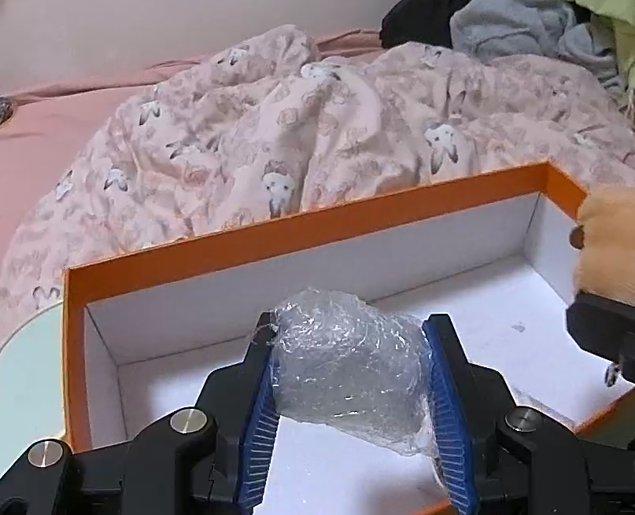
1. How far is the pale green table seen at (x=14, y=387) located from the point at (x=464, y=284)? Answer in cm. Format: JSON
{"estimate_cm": 25.6}
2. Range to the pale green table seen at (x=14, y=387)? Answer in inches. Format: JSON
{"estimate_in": 8.7}
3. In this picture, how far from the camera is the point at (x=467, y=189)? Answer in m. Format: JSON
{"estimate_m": 0.222}
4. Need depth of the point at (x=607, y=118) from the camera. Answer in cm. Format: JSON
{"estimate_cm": 77.7}
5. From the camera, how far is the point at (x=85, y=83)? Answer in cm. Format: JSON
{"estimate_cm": 112.6}
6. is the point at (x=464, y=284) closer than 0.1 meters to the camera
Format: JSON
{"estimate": false}
